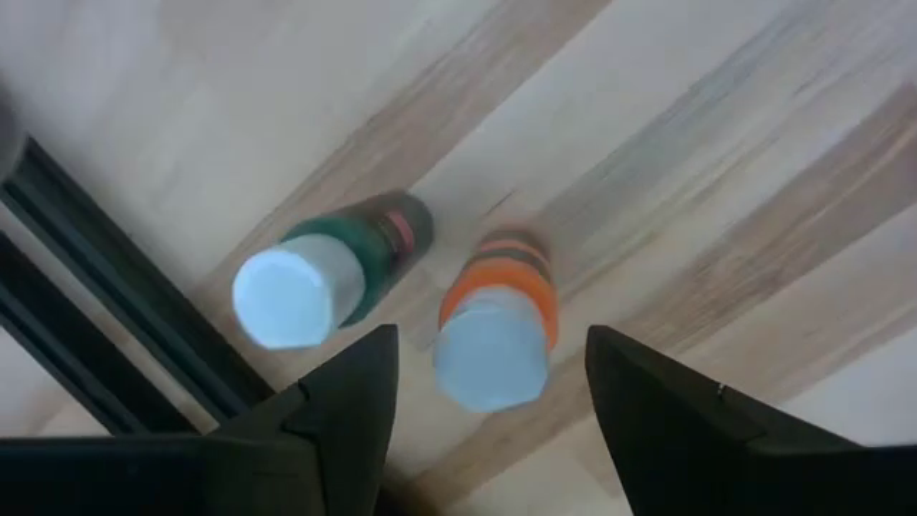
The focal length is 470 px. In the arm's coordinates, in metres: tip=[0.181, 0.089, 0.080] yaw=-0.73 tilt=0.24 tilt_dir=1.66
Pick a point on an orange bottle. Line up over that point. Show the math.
Orange bottle: at (496, 323)
Going straight down, the gripper lands at: (504, 343)
Error right in the image ≈ -0.002 m
Error up in the image ≈ 0.005 m
Image right, in the arm's axes = (cos(yaw), sin(yaw)) = (cos(-0.73), sin(-0.73)) = (0.745, -0.667)
Image up, in the arm's axes = (-sin(yaw), cos(yaw)) = (0.667, 0.745)
Move = error right × image right + error up × image up = -0.002 × (0.745, -0.667) + 0.005 × (0.667, 0.745) = (0.002, 0.005) m
Goal = tip + move = (0.181, 0.089) + (0.002, 0.005) = (0.183, 0.094) m
Length of the move = √(0.002² + 0.005²) = 0.005 m
Lined up already (within 0.02 m)? 0.005 < 0.02, so yes
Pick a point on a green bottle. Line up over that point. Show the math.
Green bottle: at (327, 270)
Going straight down, the gripper lands at: (504, 343)
Error right in the image ≈ -0.041 m
Error up in the image ≈ 0.018 m
Image right, in the arm's axes = (cos(yaw), sin(yaw)) = (cos(-0.73), sin(-0.73)) = (0.745, -0.667)
Image up, in the arm's axes = (-sin(yaw), cos(yaw)) = (0.667, 0.745)
Move = error right × image right + error up × image up = -0.041 × (0.745, -0.667) + 0.018 × (0.667, 0.745) = (-0.019, 0.041) m
Goal = tip + move = (0.181, 0.089) + (-0.019, 0.041) = (0.162, 0.130) m
Length of the move = √((-0.019)² + 0.041²) = 0.045 m
Lined up already (within 0.02 m)? 0.045 ≥ 0.02, so no
